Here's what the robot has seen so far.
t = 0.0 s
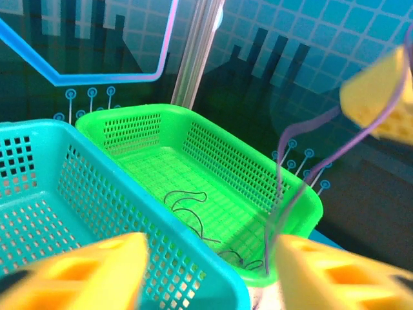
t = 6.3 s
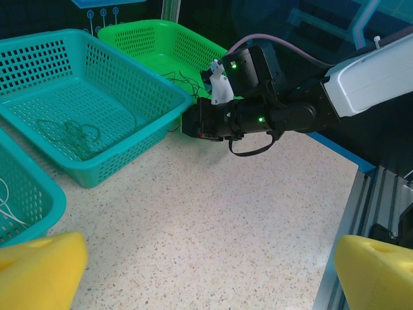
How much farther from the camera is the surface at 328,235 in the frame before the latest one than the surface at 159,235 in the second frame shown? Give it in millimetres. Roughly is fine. 120 millimetres.
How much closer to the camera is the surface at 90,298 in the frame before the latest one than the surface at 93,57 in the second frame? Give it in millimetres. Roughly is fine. 513 millimetres.
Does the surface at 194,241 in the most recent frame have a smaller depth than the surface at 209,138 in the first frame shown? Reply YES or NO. YES.
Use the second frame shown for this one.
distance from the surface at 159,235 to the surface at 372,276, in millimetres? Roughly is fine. 346 millimetres.
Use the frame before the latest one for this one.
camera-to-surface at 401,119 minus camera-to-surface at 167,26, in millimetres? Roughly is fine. -333 millimetres.
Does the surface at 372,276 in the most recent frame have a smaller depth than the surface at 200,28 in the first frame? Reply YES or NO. YES.
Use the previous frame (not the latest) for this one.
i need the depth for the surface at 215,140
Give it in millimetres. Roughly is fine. 522 millimetres.
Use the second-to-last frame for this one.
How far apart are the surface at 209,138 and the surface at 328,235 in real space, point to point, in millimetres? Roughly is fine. 312 millimetres.
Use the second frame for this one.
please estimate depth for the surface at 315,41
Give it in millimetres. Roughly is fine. 593 millimetres.
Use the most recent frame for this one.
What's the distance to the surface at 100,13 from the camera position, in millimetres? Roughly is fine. 607 millimetres.
